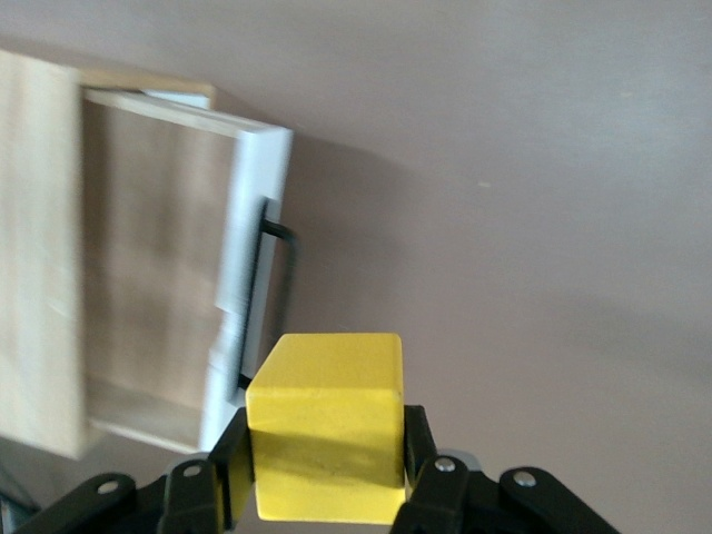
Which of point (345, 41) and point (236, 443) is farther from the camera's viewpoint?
point (345, 41)

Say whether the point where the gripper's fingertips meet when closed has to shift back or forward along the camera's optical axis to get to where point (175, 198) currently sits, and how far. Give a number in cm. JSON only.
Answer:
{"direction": "forward", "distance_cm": 22.0}

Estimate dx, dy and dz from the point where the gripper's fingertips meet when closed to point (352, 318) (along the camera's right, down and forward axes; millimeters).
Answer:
(2, 3, 377)

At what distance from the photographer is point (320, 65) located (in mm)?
452

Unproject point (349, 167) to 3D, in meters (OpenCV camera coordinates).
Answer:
(-0.010, -0.113, 0.481)

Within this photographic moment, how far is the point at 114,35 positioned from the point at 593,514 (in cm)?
60.3

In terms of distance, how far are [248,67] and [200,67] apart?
57 millimetres

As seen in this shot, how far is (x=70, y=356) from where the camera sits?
0.362 metres

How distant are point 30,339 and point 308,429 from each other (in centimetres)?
34.3

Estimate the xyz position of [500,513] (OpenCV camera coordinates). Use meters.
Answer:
(0.034, 0.058, 0.101)

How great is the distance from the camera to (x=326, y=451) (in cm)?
14.1

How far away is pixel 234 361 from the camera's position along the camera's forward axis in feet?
1.268

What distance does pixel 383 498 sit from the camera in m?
0.143

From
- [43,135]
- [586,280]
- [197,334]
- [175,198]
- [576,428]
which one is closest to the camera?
[43,135]

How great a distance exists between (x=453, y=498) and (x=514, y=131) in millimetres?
413

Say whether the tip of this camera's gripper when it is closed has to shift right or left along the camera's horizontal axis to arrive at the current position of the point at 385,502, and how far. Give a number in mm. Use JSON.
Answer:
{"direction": "right", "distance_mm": 20}

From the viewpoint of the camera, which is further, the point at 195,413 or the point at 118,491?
the point at 195,413

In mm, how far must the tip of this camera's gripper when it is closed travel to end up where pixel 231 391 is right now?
266

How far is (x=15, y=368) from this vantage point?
0.375 metres

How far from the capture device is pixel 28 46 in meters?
0.507

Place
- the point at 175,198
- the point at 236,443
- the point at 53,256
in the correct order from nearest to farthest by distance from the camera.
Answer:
the point at 236,443 → the point at 53,256 → the point at 175,198

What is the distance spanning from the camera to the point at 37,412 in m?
0.389

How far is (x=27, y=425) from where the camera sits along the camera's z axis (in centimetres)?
39.6

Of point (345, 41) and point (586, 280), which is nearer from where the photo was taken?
point (345, 41)

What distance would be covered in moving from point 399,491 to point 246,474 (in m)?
0.050

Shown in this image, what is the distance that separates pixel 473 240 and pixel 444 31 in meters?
0.215

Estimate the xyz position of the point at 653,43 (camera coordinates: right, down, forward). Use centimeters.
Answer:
(27.0, -20.6, 39.1)
